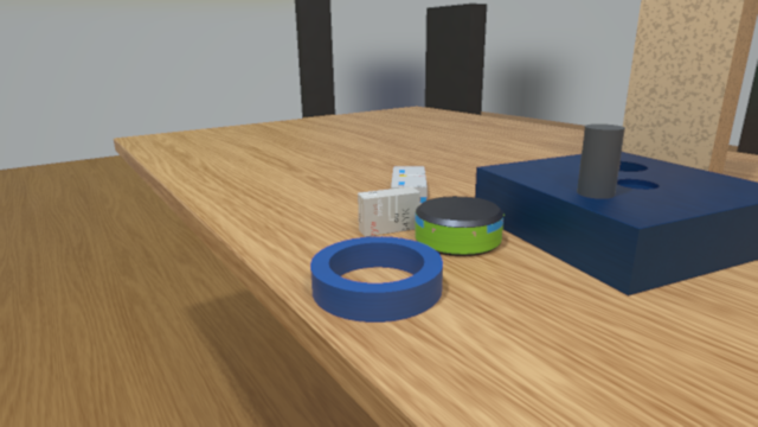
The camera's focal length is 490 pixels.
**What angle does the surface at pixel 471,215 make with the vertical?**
89 degrees

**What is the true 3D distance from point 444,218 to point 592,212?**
12 centimeters

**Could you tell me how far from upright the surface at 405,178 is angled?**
90 degrees

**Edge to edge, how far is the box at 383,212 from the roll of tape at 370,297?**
6 centimeters

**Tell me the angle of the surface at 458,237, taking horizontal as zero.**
90 degrees

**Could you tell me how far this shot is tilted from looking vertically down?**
71 degrees

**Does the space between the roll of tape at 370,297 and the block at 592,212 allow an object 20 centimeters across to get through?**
No

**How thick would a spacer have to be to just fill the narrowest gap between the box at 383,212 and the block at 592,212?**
8 centimeters

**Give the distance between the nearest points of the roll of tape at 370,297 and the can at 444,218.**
3 centimeters

